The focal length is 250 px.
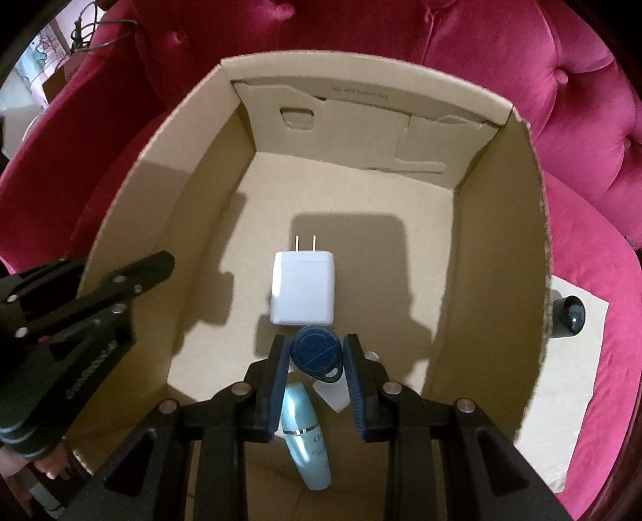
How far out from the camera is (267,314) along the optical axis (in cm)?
18.7

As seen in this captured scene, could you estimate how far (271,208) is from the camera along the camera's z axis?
212 mm

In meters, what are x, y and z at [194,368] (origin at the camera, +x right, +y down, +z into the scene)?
(-0.102, 0.077, 0.180)

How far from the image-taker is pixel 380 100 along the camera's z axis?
13.6 centimetres

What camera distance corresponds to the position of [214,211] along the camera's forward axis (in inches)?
7.78

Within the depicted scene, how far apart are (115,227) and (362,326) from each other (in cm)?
17.7

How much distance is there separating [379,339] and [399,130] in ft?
0.53

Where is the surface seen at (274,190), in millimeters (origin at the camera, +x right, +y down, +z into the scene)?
(-39, -80, 217)

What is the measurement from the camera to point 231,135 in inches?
6.95

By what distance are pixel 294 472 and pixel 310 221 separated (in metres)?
0.21

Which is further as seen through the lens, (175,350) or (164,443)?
(175,350)

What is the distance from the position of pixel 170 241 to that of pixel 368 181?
17.3 centimetres

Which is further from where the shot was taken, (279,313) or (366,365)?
(279,313)

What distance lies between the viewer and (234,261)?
0.660 feet

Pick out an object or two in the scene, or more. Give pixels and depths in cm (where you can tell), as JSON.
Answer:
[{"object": "small dark knob", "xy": [569, 316]}, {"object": "card sheet", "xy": [578, 400]}, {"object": "charger", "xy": [303, 290], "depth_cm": 16.2}, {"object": "bottle", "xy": [307, 437], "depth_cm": 13.8}, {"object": "box", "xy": [493, 224], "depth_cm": 12.3}, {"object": "tag", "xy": [317, 350], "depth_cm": 11.9}]

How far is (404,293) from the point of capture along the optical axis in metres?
0.18

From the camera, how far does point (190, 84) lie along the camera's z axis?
0.28 metres

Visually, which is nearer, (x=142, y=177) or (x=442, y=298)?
(x=142, y=177)
